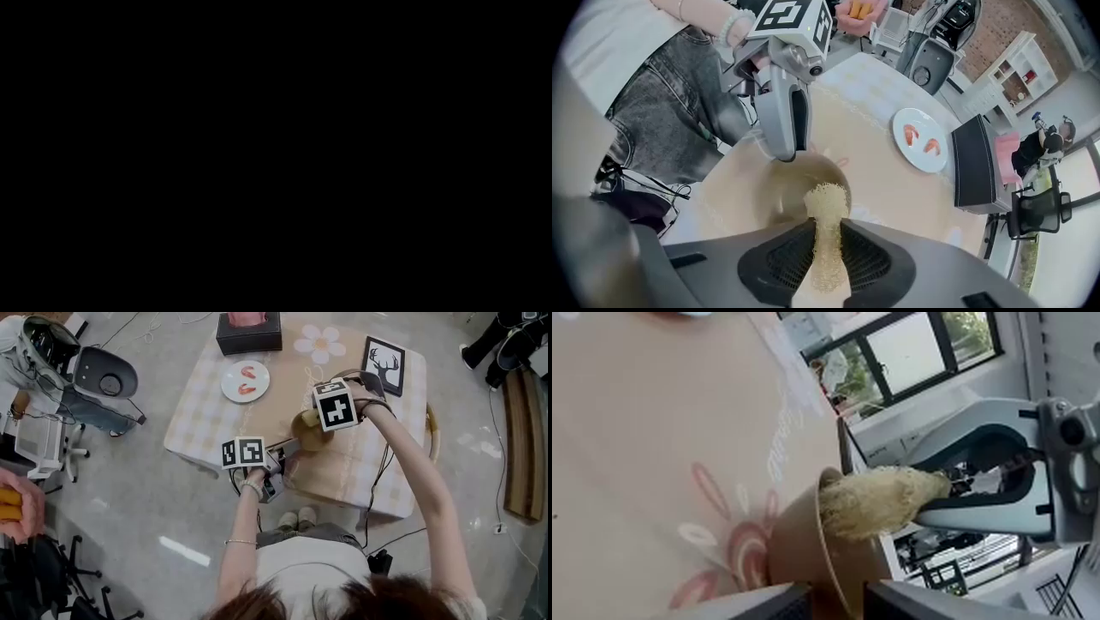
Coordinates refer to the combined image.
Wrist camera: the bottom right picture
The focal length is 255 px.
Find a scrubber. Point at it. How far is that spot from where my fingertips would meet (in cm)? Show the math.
Where the fingertips would meet: pixel (857, 576), depth ≈ 11.0 cm
Scrubber: pixel (877, 502), depth ≈ 14.7 cm
Forward = object depth − fingertip depth = 14.7 − 11.0 = 3.7 cm
Right of the fingertips ≈ 1.4 cm
Down from the fingertips ≈ -2.8 cm
Straight-line distance = √(forward² + right² + down²) = √(3.7² + 1.4² + (-2.8)²) = 4.8 cm
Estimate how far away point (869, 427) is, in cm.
305.6
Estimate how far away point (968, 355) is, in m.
2.899
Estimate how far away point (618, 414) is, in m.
0.088
